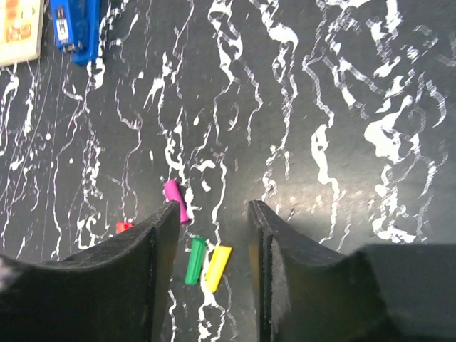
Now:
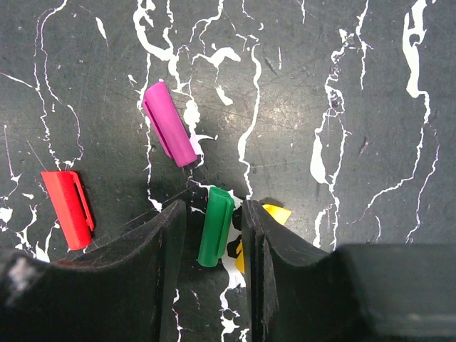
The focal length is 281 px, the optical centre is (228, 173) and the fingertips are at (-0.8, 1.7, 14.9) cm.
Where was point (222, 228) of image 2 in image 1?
[197, 260]
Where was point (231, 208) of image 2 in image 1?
[204, 249]
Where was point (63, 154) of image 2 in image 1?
[128, 215]
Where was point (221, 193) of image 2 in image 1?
[199, 238]
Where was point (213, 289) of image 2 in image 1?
[194, 304]
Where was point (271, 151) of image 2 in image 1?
[231, 216]
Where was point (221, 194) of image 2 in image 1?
[199, 238]
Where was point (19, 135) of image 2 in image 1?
[112, 206]
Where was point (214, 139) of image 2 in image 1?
[199, 210]
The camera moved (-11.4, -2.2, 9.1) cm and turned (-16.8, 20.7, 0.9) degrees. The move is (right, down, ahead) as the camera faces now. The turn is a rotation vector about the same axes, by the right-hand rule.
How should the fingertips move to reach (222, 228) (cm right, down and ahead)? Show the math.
Same point in image 1: (197, 260)
Lens distortion: small
Corrected for the turn = (197, 260) rotated by (16.8, -20.7, -0.9) degrees = (89, 180)
Shift in x = 89 − 222 = -133 px
Pixels from centre = 89 − 228 = -139 px
Depth = (focal length × move right − pixels from centre × move ahead) ÷ shift = (281 × (-11.4) − (-139) × 9.1) ÷ (-133) = (-3203.4 − (-1264.9)) ÷ (-133) = -1938.5 ÷ (-133) = 14.6 cm
Right of the camera = (x − centre x) × depth ÷ focal length = (222 − 228) × 14.6 ÷ 281 = -0.3 cm
Down from the camera = (y − centre y) × depth ÷ focal length = (228 − 173) × 14.6 ÷ 281 = 2.9 cm
From the fingertips = (right, down, depth) − fingertips = (-0.3, 2.9, 14.6) − (-0.8, 1.7, 14.9) = (0.5, 1.2, -0.3) cm
Is that point where the fingertips would close? yes
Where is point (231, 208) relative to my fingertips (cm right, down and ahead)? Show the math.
Same point in image 1: (204, 249)
Lens distortion: small
Corrected for the turn = (204, 249) rotated by (16.8, -20.7, -0.9) degrees = (96, 168)
Shift in x = 96 − 231 = -135 px
Pixels from centre = 96 − 228 = -132 px
Depth = (focal length × move right − pixels from centre × move ahead) ÷ shift = (281 × (-11.4) − (-132) × 9.1) ÷ (-135) = (-3203.4 − (-1201.2)) ÷ (-135) = -2002.2 ÷ (-135) = 14.8 cm
Right of the camera = (x − centre x) × depth ÷ focal length = (231 − 228) × 14.8 ÷ 281 = 0.2 cm
Down from the camera = (y − centre y) × depth ÷ focal length = (208 − 173) × 14.8 ÷ 281 = 1.8 cm
From the fingertips = (right, down, depth) − fingertips = (0.2, 1.8, 14.8) − (-0.8, 1.7, 14.9) = (1.0, 0.1, -0.1) cm
Is that point where the fingertips would close? yes
